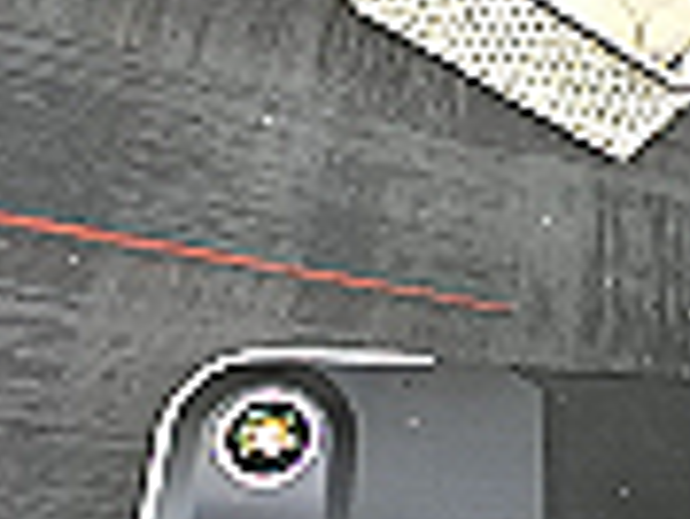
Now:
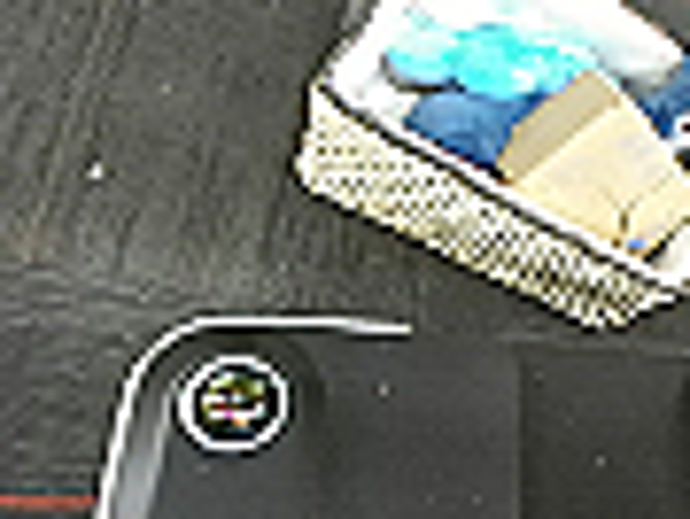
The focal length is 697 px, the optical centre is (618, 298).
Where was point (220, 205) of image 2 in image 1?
[282, 18]
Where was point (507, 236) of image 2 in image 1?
[534, 40]
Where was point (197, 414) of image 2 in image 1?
moved
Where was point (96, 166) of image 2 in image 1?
out of view
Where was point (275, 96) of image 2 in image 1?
out of view
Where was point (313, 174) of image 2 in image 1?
out of view
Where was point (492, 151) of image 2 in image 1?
out of view
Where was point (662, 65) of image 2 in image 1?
out of view
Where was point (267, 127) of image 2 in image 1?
out of view
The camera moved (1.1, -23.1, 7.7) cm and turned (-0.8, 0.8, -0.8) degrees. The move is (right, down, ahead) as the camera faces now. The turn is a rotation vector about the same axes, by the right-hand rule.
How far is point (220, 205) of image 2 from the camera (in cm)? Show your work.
In image 1: (282, 18)
Lens distortion: small
Corrected for the turn = (282, 18) rotated by (0.8, -0.8, 0.8) degrees = (272, 0)
Disparity in y = 0 - 205 = -205 px
Pixels from centre = 0 - 298 = -298 px
Depth = (focal length * move down - pixels from centre * move ahead) / disparity = (697 * (-23.1) - (-298) * 7.7) / (-205) = (-16100.7 - (-2294.6)) / (-205) = -13806.1 / (-205) = 67.3 cm
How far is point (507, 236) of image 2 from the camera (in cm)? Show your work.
In image 1: (534, 40)
Lens distortion: small
Corrected for the turn = (534, 40) rotated by (0.8, -0.8, 0.8) degrees = (527, 27)
Disparity in y = 27 - 236 = -209 px
Pixels from centre = 27 - 298 = -271 px
Depth = (focal length * move down - pixels from centre * move ahead) / disparity = (697 * (-23.1) - (-271) * 7.7) / (-209) = (-16100.7 - (-2086.7)) / (-209) = -14014 / (-209) = 67.1 cm
